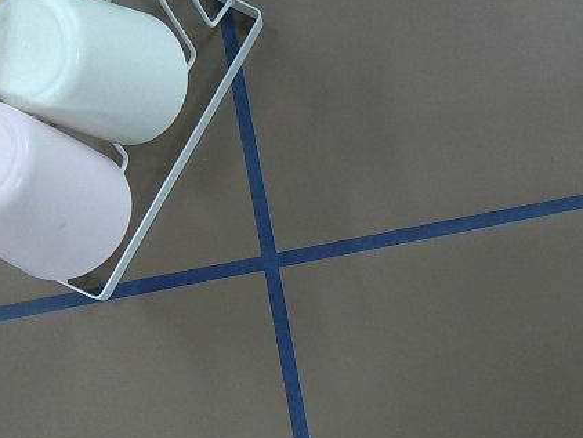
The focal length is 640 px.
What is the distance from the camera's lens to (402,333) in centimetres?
42.0

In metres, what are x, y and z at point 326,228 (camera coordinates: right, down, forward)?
(0.024, 0.007, 0.438)

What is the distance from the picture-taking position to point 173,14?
43.2cm

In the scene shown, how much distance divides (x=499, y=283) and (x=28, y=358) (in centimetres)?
31.5

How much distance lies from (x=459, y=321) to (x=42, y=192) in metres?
0.266

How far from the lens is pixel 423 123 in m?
0.450

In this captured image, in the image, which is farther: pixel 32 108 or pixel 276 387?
pixel 276 387

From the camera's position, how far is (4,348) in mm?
434

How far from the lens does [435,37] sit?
46.2 cm

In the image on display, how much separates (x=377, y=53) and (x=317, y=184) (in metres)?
0.106

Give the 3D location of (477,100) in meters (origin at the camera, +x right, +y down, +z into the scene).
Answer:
(0.132, -0.085, 0.451)

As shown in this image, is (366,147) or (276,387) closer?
(276,387)

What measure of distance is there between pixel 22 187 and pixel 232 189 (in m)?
0.178

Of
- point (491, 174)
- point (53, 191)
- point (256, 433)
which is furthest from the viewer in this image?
point (491, 174)

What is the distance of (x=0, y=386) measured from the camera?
0.429 m

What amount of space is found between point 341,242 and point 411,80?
5.01 inches

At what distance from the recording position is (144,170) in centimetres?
45.3

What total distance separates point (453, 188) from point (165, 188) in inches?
7.77

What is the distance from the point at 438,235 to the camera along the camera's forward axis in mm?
432

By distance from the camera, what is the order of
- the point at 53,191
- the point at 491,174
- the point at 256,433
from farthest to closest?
the point at 491,174, the point at 256,433, the point at 53,191

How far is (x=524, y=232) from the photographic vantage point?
0.429m

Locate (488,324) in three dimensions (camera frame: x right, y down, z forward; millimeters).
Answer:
(131, 70, 417)

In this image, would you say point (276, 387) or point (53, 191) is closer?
point (53, 191)
